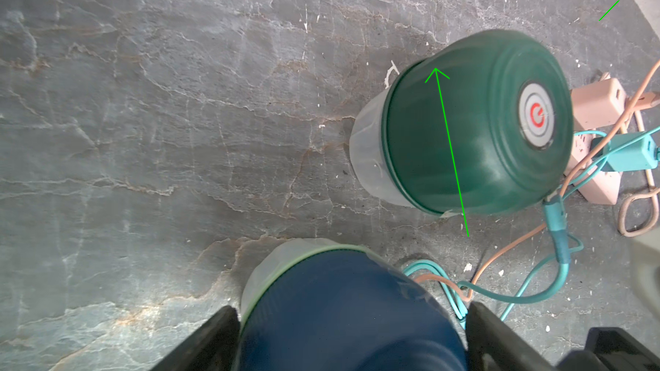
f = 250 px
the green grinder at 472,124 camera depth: 0.10 m
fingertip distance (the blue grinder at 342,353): 0.03 m
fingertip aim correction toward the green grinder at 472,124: right by 0.05 m, then up by 0.06 m
